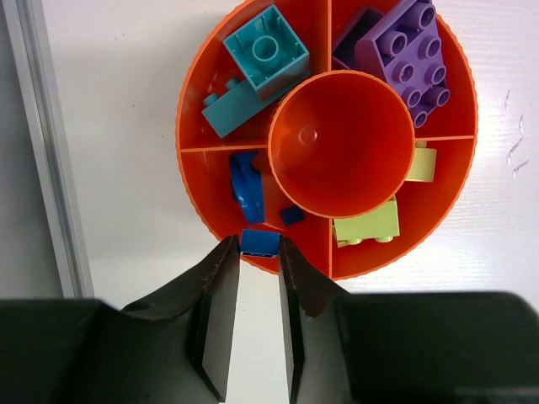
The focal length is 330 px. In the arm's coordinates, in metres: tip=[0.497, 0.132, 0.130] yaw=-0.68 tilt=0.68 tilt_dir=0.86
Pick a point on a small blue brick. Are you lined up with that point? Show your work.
Small blue brick: at (258, 243)
Spot straight below the gripper: (257, 243)
Gap right in the picture ≈ 0.001 m
Gap up in the picture ≈ 0.002 m
Picture right, in the arm's axes = (cos(yaw), sin(yaw)) = (cos(-0.68), sin(-0.68)) = (0.778, -0.629)
Picture up, in the arm's axes = (-sin(yaw), cos(yaw)) = (0.629, 0.778)
Move = gap right * picture right + gap up * picture up = 0.001 * (0.778, -0.629) + 0.002 * (0.629, 0.778) = (0.002, 0.001) m
Target = tip + move = (0.497, 0.132) + (0.002, 0.001) = (0.499, 0.133) m
Distance to move = sqrt(0.002^2 + 0.001^2) = 0.002 m
Lined up (within 0.02 m)? 0.002 < 0.02, so yes
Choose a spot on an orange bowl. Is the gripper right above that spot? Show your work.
Orange bowl: at (450, 130)
Spot straight below the gripper: (257, 243)
Gap right in the picture ≈ 0.102 m
Gap up in the picture ≈ 0.050 m
Picture right, in the arm's axes = (cos(yaw), sin(yaw)) = (cos(-0.68), sin(-0.68)) = (0.778, -0.629)
Picture up, in the arm's axes = (-sin(yaw), cos(yaw)) = (0.629, 0.778)
Move = gap right * picture right + gap up * picture up = 0.102 * (0.778, -0.629) + 0.050 * (0.629, 0.778) = (0.111, -0.025) m
Target = tip + move = (0.497, 0.132) + (0.111, -0.025) = (0.608, 0.107) m
Distance to move = sqrt(0.111^2 + (-0.025)^2) = 0.114 m
Lined up (within 0.02 m)? 0.114 >= 0.02, so no
